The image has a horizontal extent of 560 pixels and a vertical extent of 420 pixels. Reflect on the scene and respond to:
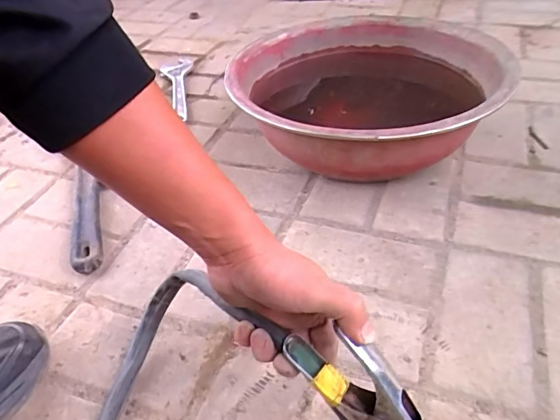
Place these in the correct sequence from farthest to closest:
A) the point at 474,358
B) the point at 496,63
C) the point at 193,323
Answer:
1. the point at 496,63
2. the point at 193,323
3. the point at 474,358

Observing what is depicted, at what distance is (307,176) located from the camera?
2.259 feet

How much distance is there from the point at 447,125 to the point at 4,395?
0.538 meters

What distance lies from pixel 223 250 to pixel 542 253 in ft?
1.331

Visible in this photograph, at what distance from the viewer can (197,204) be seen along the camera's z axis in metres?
0.307

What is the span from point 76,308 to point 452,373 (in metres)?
0.419

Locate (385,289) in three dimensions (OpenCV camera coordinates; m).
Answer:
(0.120, 0.090, 0.518)

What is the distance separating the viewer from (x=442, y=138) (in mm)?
556

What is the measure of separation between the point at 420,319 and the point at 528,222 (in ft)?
0.690

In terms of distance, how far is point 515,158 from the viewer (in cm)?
66.9

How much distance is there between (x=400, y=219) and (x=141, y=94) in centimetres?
40.4

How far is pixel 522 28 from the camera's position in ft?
3.352

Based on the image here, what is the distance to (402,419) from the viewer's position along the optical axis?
31.7 centimetres

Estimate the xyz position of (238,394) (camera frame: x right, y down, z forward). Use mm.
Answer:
(-40, 177, 437)

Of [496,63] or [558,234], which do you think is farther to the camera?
[496,63]

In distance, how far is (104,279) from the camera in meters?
0.567

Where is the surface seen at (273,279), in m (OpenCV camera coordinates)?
(-0.004, 0.046, 0.305)

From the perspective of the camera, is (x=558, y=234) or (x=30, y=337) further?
(x=558, y=234)

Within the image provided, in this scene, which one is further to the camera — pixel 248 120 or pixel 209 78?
pixel 209 78

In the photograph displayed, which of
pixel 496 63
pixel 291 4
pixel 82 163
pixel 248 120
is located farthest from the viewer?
pixel 291 4

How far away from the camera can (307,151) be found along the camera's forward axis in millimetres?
596

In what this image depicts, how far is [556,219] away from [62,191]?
703 mm

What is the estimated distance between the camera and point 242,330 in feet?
1.180
